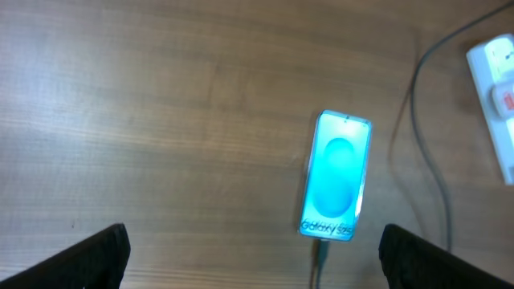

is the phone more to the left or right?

right

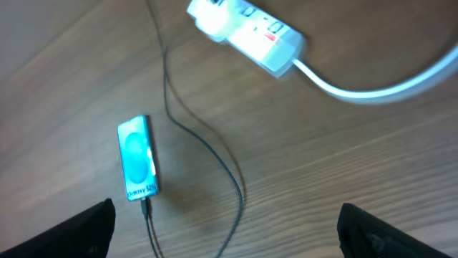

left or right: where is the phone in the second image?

left

